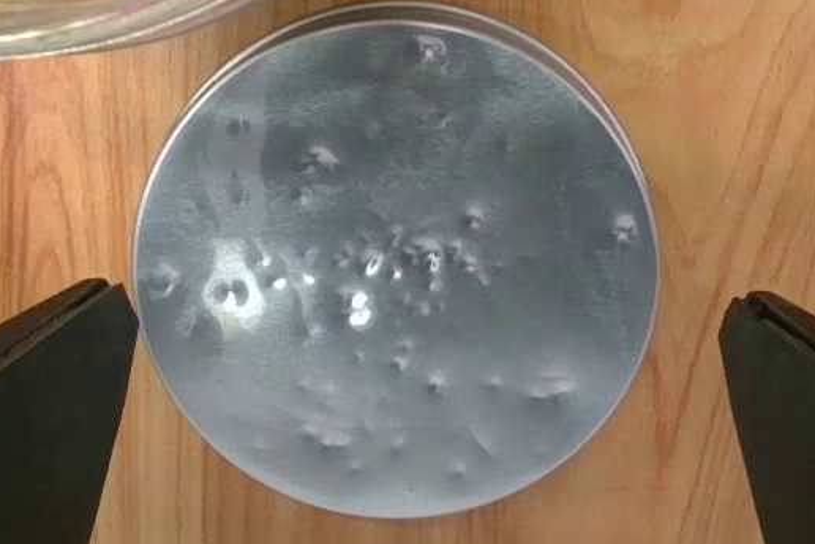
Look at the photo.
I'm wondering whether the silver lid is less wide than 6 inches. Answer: Yes
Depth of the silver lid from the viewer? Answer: 6.0 inches
